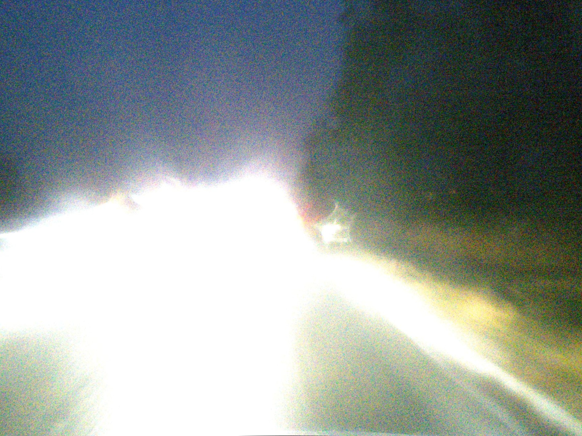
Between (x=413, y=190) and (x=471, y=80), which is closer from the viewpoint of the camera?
(x=471, y=80)

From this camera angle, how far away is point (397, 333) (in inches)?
292

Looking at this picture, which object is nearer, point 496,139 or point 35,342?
point 35,342

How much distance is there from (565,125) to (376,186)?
39.2 m

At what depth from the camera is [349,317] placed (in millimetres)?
8341

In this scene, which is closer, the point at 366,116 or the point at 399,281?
the point at 399,281

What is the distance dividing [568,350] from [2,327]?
6.78m

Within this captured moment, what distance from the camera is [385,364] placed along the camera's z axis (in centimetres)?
606

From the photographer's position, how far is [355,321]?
27.8 feet

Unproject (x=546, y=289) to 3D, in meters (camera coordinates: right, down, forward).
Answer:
(4.77, 1.28, 11.02)

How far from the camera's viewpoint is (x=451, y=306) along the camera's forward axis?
26.1 feet

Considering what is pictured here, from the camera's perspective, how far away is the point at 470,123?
21.7 metres

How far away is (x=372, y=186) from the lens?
53.9 metres

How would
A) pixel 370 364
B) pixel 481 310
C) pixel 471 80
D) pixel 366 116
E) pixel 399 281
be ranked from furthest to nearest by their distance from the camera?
pixel 366 116 → pixel 471 80 → pixel 399 281 → pixel 481 310 → pixel 370 364

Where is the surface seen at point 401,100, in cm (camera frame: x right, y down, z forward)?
(699, -708, 3721)

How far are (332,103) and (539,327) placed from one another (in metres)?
30.6

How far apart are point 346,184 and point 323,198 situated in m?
13.3

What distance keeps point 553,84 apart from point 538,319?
355 inches

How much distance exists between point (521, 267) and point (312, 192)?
53.1 metres

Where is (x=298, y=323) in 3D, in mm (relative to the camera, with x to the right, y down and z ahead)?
(105, 1347, 7872)

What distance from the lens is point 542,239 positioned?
16148 millimetres

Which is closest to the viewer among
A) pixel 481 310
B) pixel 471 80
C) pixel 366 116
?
pixel 481 310

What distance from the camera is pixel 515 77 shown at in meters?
18.1
